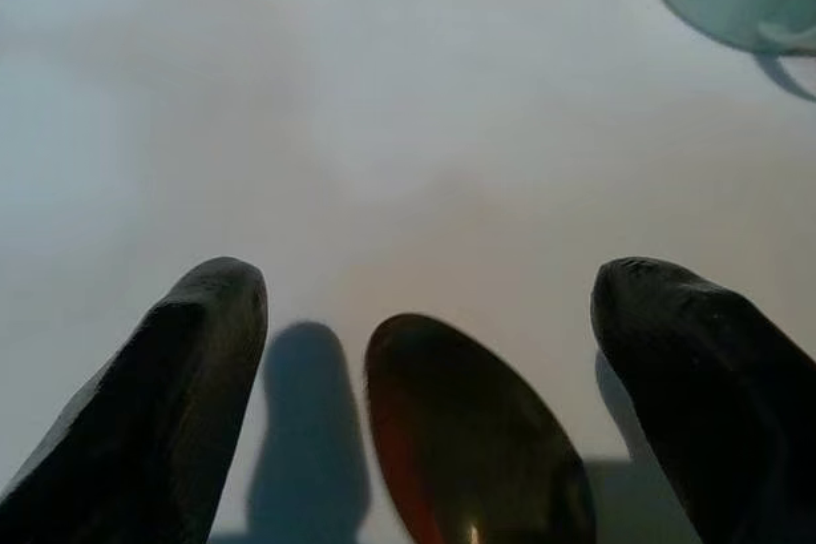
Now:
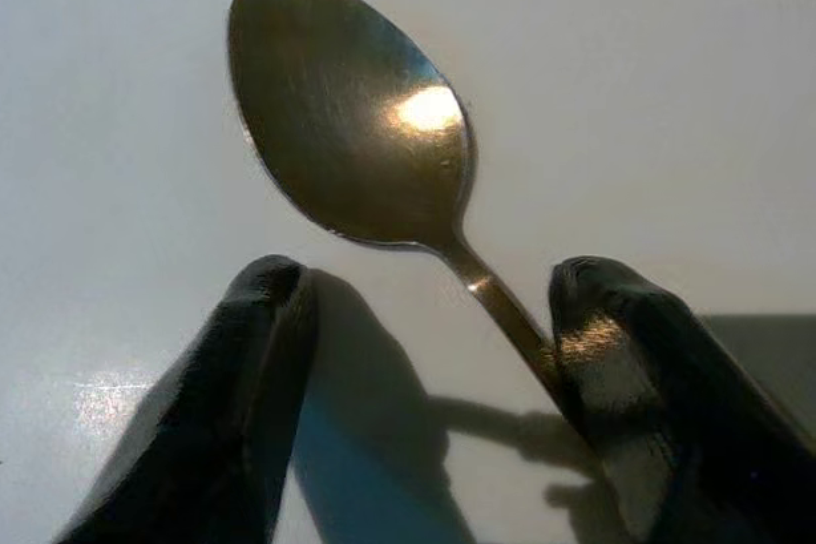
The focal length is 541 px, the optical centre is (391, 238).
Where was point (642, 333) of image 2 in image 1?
on the gripper
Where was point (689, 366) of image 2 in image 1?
on the gripper
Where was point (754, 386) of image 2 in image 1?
on the gripper
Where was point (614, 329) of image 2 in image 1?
on the gripper
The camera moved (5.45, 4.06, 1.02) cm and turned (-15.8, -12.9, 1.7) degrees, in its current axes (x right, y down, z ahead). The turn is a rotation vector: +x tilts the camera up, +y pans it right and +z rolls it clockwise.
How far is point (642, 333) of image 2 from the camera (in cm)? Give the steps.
Same point in image 1: it moves with the camera, so can't triangulate
Estimated depth ≈ 7.4 cm
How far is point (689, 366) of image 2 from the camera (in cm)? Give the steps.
Same point in image 1: it moves with the camera, so can't triangulate
Estimated depth ≈ 6.6 cm
